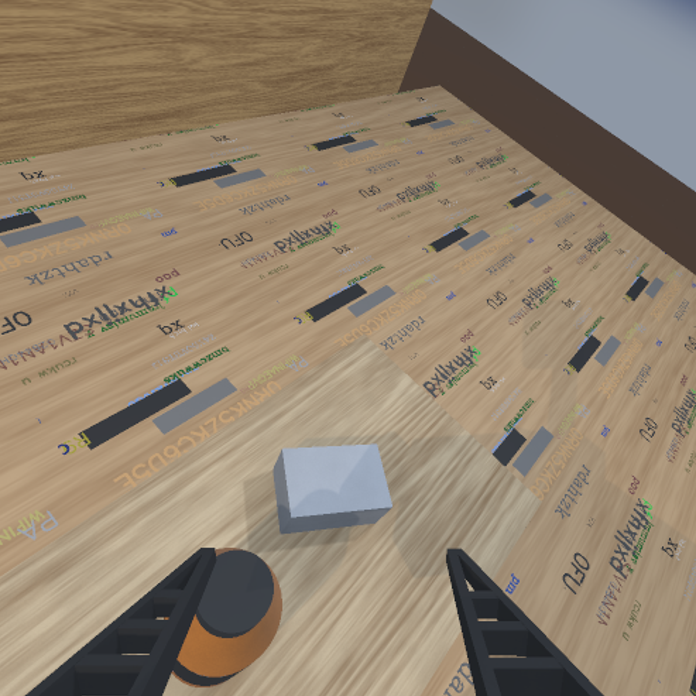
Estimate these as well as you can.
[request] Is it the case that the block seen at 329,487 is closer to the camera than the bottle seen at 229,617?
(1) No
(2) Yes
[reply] 1
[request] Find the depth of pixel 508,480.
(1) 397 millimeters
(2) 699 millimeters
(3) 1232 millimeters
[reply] 1
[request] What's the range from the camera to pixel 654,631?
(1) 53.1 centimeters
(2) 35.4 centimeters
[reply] 2
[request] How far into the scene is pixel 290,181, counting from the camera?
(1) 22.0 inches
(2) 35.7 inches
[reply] 1
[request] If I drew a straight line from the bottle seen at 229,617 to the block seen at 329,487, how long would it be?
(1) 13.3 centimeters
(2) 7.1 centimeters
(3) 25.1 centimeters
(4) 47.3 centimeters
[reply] 1
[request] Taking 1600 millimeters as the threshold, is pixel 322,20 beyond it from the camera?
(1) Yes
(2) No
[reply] 2
